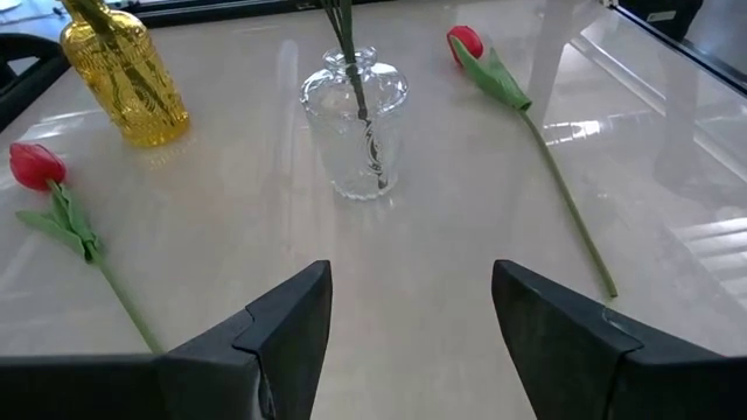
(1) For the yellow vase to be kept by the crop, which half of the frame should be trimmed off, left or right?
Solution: right
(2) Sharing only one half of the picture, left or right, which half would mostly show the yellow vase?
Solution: left
